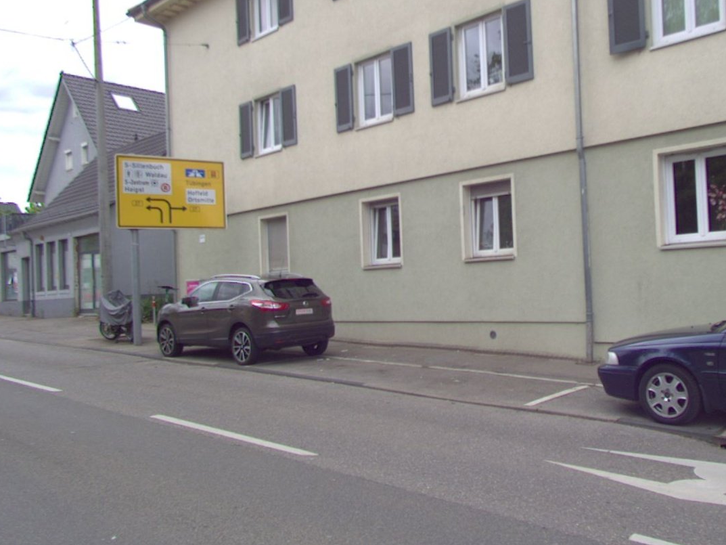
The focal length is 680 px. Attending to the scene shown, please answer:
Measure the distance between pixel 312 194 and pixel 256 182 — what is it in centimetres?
229

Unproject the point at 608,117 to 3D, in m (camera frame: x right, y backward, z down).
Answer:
(3.89, -10.31, -2.39)

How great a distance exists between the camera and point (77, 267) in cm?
2683

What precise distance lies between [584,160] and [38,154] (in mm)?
36172

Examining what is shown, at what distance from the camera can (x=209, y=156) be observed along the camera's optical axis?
19372mm

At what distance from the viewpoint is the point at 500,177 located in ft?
39.9

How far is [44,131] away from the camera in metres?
38.8

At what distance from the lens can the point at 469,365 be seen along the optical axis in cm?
1057

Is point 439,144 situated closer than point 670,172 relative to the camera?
No

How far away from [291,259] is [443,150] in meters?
5.34

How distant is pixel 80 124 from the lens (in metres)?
37.1

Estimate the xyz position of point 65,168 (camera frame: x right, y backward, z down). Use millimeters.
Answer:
(-15825, -38675, -5473)

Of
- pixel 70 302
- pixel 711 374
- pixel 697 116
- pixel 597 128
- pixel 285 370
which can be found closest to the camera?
pixel 711 374

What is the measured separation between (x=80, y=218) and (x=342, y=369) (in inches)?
694

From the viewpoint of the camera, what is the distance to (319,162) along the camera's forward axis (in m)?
15.7

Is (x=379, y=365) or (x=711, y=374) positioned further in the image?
(x=379, y=365)

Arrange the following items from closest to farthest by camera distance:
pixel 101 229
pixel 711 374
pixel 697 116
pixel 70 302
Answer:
pixel 711 374
pixel 697 116
pixel 101 229
pixel 70 302

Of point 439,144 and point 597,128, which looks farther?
point 439,144

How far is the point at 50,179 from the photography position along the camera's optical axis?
4034 centimetres

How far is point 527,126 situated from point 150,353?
889cm

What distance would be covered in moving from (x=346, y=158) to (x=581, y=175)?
5961mm

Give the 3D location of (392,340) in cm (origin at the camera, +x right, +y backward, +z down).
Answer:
(63, -1418, 138)

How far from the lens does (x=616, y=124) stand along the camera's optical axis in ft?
33.5
